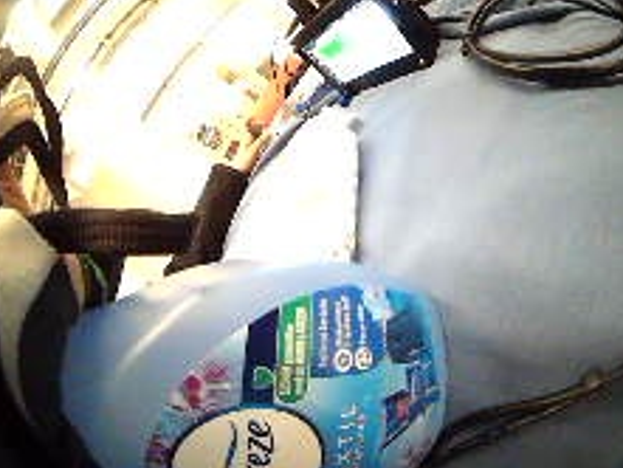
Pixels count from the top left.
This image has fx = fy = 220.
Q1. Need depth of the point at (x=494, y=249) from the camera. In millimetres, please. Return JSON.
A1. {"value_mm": 72}

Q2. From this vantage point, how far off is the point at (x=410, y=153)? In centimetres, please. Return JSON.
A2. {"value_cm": 14}

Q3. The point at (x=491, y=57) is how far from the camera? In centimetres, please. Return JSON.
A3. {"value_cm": 8}

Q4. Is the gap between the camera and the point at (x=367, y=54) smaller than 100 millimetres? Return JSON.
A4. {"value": false}

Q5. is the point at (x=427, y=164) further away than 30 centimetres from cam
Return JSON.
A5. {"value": false}

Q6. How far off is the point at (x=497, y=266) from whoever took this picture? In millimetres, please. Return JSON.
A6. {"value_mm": 69}

